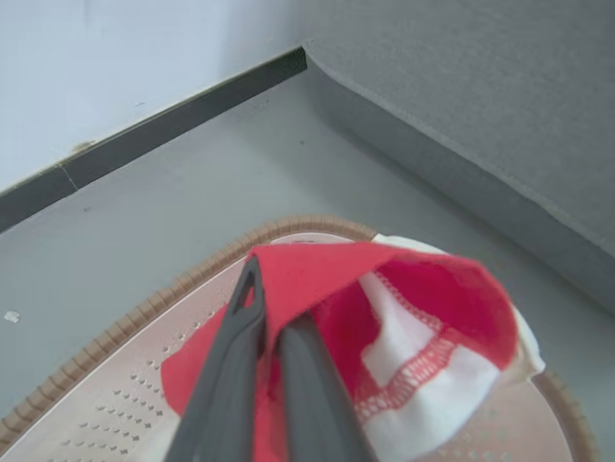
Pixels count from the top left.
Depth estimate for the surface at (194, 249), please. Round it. About 36 cm from the camera.
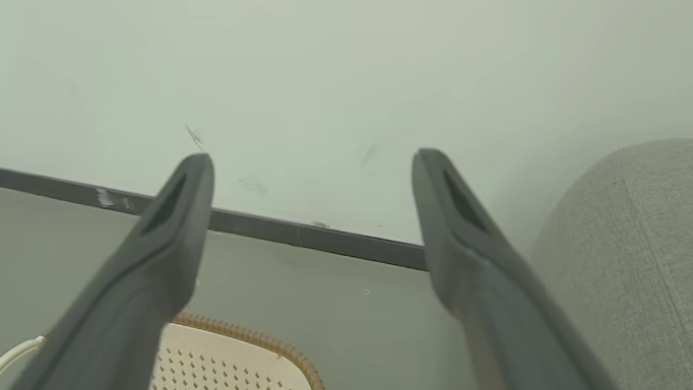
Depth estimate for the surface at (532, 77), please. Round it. About 55 cm from the camera.
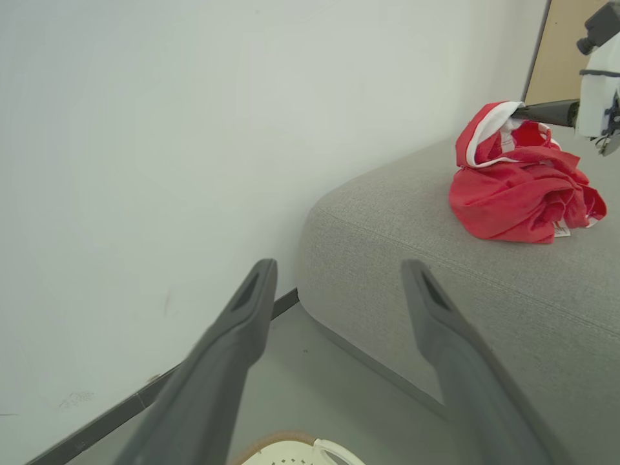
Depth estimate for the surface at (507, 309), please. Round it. About 33 cm from the camera.
